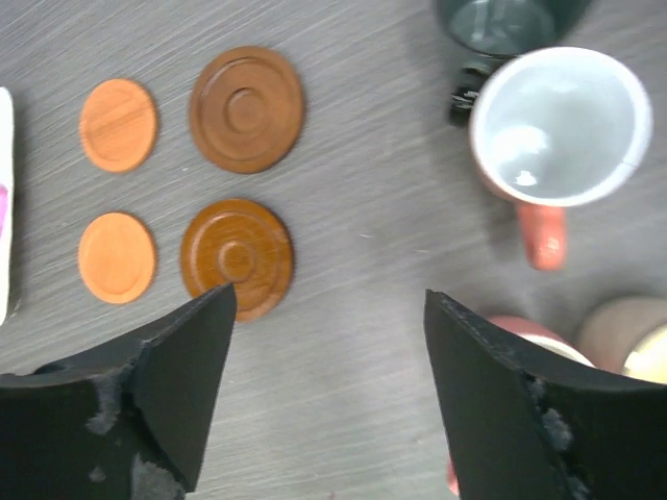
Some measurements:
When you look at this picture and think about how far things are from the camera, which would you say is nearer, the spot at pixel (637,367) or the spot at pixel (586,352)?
The spot at pixel (637,367)
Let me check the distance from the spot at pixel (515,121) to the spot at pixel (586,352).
16.7 cm
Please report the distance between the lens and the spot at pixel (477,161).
22.4 cm
